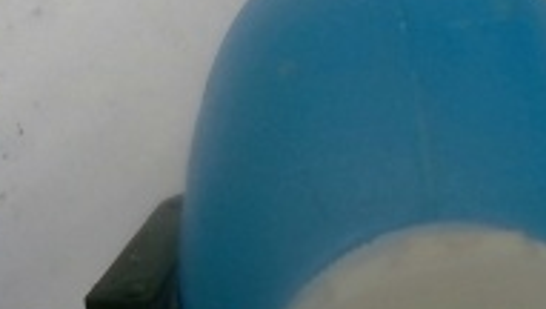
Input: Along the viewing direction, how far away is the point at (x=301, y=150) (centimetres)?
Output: 7.3 cm.
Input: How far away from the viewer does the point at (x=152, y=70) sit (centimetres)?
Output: 23.1 cm.
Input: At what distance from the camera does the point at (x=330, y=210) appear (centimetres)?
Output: 6.7 cm.
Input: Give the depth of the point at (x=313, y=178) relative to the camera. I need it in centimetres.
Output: 7.0 cm.
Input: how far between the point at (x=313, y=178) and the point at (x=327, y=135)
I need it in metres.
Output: 0.005 m.
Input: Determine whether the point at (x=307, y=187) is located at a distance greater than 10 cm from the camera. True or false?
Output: False.
